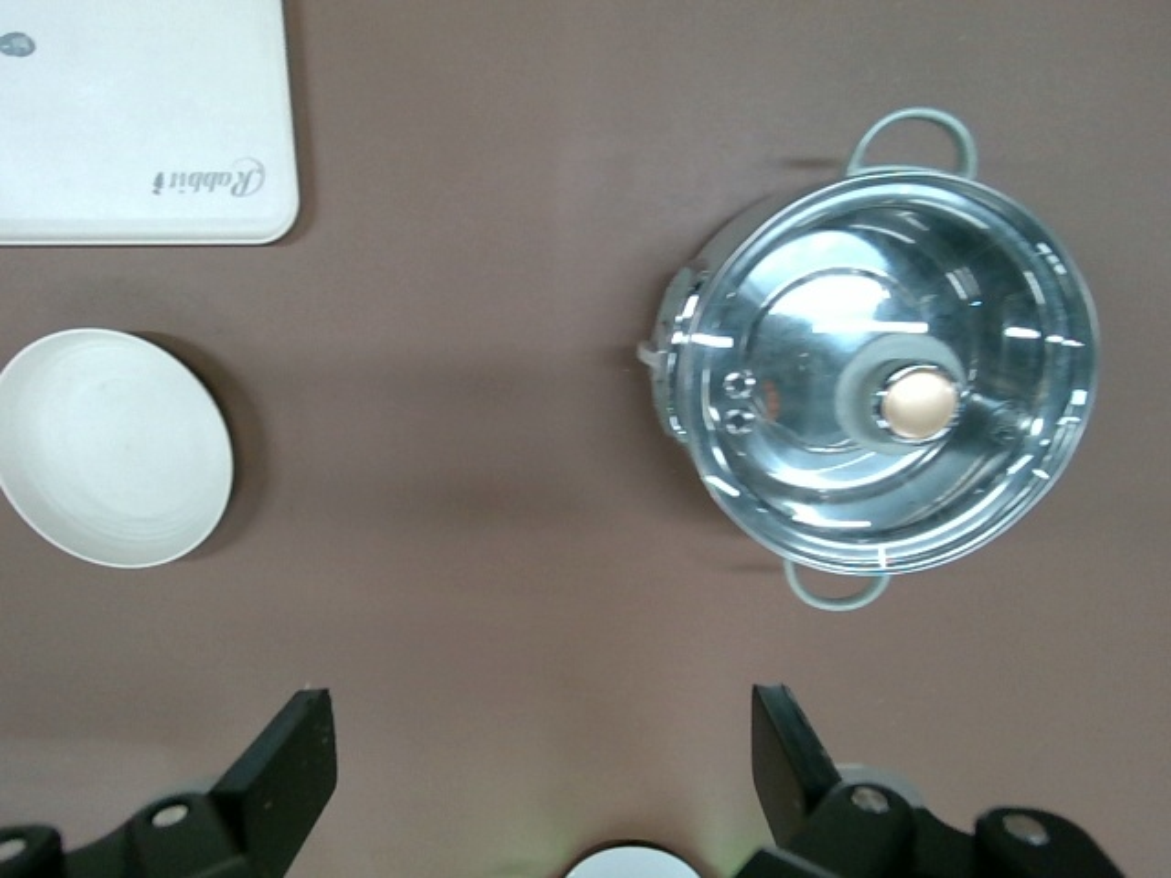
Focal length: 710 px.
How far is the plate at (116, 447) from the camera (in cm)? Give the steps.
Actual size: about 19.6 cm
Edges: (116, 331), (116, 566)
Apparent size = 566 - 331 = 235 px
Distance from the camera = focal length * actual size / apparent size = 710 * 19.6 / 235 = 59.2 cm
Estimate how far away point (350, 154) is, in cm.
52.2
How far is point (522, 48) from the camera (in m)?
0.499
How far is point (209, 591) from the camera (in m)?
0.612
